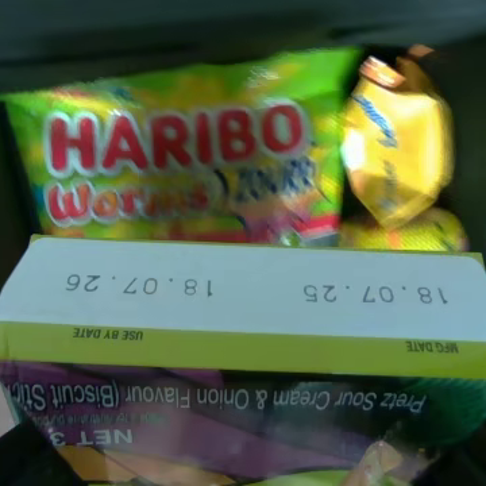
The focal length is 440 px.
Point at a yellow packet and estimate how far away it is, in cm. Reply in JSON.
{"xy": [397, 149], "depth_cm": 17.9}
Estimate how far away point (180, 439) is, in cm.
6.1
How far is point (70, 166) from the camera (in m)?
0.176
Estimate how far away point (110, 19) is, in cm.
11.5
